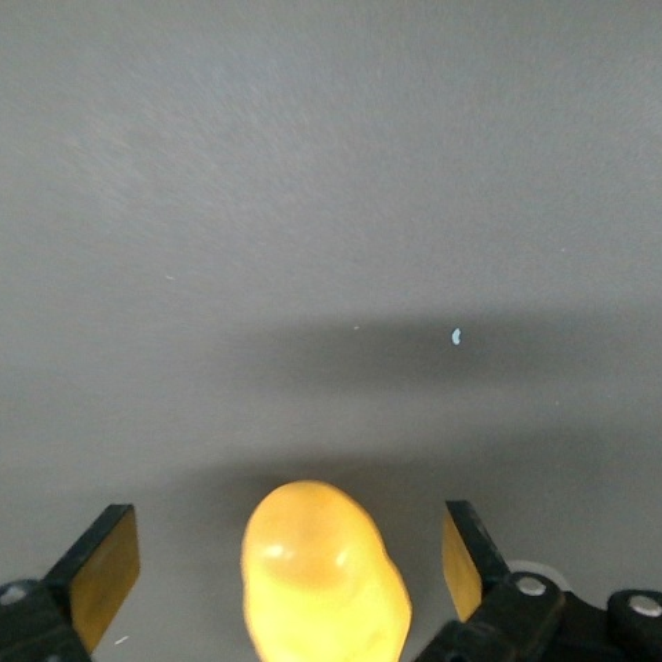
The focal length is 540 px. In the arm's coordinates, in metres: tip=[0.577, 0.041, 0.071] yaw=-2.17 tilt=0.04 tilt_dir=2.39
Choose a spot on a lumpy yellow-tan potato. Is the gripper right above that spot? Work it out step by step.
Lumpy yellow-tan potato: pixel (326, 593)
Where the gripper would land: (304, 448)
Offset right in the image ≈ 0.010 m
Offset up in the image ≈ -0.044 m
Image right, in the arm's axes = (cos(yaw), sin(yaw)) = (cos(-2.17), sin(-2.17)) = (-0.564, -0.826)
Image up, in the arm's axes = (-sin(yaw), cos(yaw)) = (0.826, -0.564)
Move = offset right × image right + offset up × image up = 0.010 × (-0.564, -0.826) + (-0.044) × (0.826, -0.564) = (-0.042, 0.017) m
New position = tip + move = (0.577, 0.041) + (-0.042, 0.017) = (0.535, 0.058) m
Length of the move = √((-0.042)² + 0.017²) = 0.045 m
Lined up (within 0.02 m)? 0.045 ≥ 0.02, so no
